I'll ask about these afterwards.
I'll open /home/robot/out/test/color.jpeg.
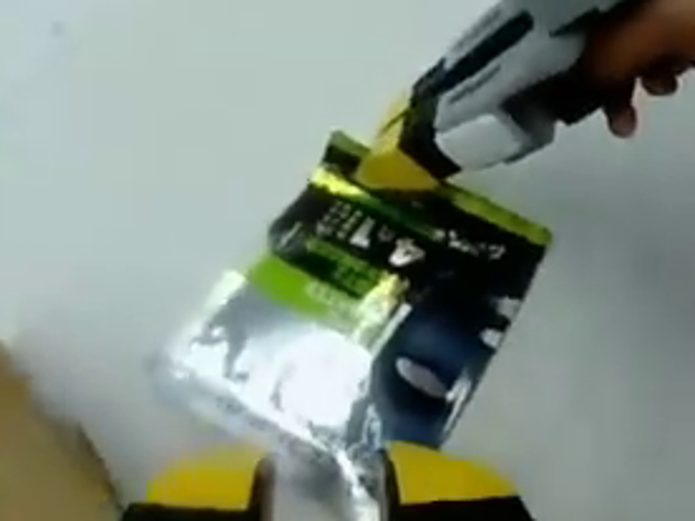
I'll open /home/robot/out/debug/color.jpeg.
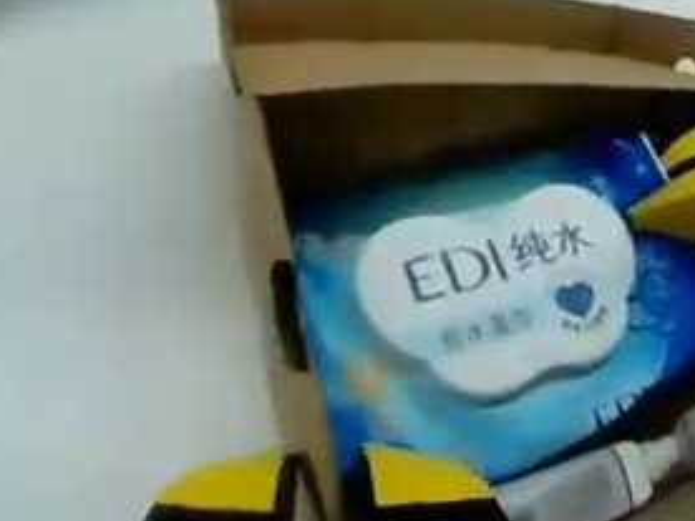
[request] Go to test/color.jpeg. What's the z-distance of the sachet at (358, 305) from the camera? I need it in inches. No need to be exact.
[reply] 9 in
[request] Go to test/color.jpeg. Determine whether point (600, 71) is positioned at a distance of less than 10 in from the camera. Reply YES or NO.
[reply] YES
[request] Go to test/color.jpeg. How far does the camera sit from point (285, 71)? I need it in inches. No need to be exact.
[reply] 12 in
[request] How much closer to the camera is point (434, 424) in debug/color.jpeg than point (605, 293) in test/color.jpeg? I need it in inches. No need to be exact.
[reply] 3 in
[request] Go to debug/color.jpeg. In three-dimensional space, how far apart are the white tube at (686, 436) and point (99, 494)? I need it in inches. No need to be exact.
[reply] 9 in
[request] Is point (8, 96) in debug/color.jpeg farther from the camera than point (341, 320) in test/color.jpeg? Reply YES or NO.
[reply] YES
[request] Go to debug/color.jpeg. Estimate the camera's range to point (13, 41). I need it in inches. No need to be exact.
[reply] 12 in
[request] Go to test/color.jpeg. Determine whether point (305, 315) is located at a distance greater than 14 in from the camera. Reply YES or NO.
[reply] NO
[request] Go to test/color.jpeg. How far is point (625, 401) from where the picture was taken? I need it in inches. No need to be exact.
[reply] 8 in
